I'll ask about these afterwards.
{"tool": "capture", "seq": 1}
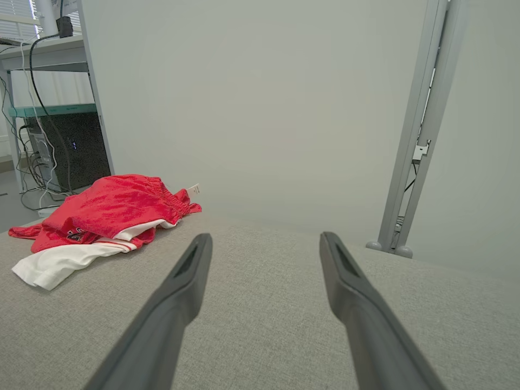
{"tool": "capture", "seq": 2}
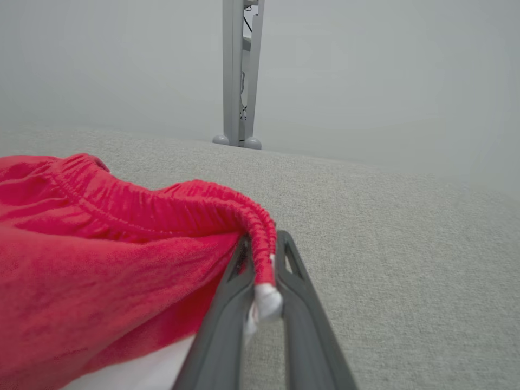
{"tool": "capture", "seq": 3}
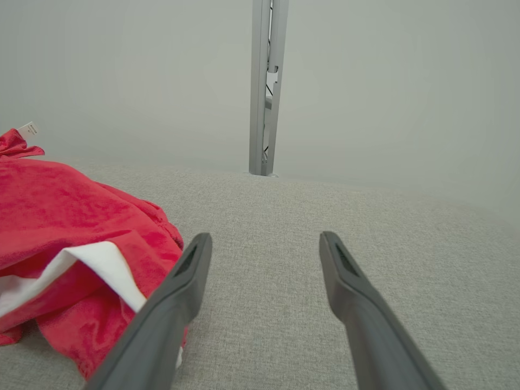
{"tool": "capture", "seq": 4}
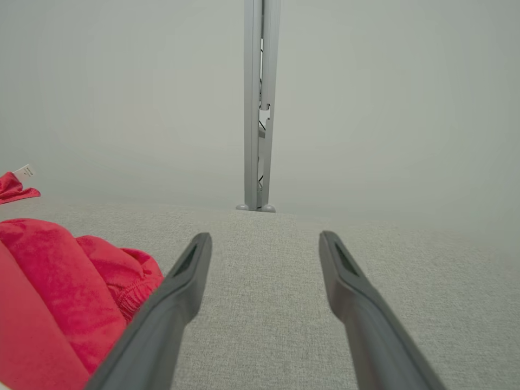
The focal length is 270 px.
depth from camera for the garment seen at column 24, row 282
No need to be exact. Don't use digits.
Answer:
Seventeen centimetres.
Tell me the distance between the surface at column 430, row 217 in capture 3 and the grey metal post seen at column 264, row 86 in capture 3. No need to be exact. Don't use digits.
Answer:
Forty-six centimetres.
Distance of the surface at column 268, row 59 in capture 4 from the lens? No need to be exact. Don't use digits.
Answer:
Sixty centimetres.
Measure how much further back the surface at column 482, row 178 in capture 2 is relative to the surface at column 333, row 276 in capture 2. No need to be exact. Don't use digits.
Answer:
Forty-two centimetres.
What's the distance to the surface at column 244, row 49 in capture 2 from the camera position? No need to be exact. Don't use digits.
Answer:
Fifty-two centimetres.
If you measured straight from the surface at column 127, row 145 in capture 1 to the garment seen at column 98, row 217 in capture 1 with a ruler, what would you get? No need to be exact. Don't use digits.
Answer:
Sixty-nine centimetres.
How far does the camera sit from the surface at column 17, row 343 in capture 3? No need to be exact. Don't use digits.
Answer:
Sixteen centimetres.
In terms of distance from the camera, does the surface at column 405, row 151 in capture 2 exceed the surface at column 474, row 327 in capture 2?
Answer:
Yes.
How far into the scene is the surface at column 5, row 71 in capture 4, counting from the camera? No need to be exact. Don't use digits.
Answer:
Sixty-six centimetres.
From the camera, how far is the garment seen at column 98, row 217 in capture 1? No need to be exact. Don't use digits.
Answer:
Thirty-six centimetres.
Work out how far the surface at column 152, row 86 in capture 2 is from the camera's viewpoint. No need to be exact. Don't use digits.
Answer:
Fifty-six centimetres.
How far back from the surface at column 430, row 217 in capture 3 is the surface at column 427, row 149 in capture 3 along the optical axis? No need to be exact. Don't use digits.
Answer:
Thirty centimetres.
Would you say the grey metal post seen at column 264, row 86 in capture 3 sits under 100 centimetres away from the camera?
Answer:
Yes.
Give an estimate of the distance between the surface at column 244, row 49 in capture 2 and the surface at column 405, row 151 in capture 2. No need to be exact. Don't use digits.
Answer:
Thirty-nine centimetres.
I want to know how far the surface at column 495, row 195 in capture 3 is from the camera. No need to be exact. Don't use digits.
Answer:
Sixty-six centimetres.
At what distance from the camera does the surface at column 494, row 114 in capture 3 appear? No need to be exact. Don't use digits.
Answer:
Fifty-nine centimetres.
